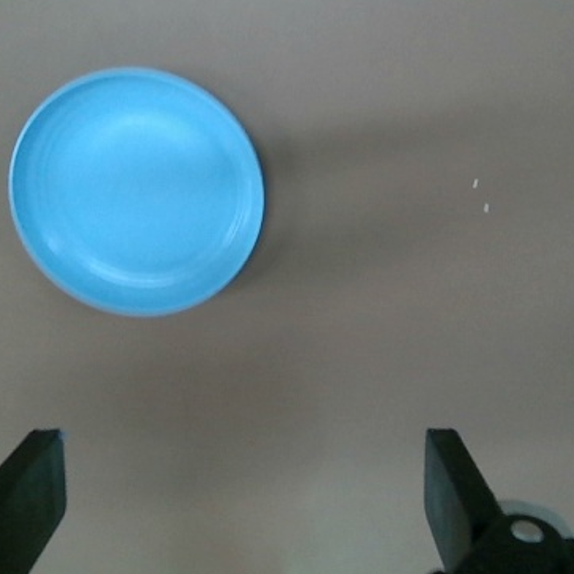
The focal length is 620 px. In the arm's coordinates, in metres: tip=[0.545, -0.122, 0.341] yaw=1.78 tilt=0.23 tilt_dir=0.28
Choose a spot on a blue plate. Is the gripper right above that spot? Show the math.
Blue plate: at (138, 190)
Where the gripper would land: (263, 153)
Gap right in the image ≈ -0.102 m
Gap up in the image ≈ -0.026 m
Image right, in the arm's axes = (cos(yaw), sin(yaw)) = (cos(1.78), sin(1.78)) = (-0.208, 0.978)
Image up, in the arm's axes = (-sin(yaw), cos(yaw)) = (-0.978, -0.208)
Move = gap right × image right + gap up × image up = -0.102 × (-0.208, 0.978) + (-0.026) × (-0.978, -0.208) = (0.047, -0.094) m
New position = tip + move = (0.545, -0.122) + (0.047, -0.094) = (0.592, -0.216) m
Length of the move = √(0.047² + (-0.094)²) = 0.105 m
Lined up (within 0.02 m)? 0.105 ≥ 0.02, so no
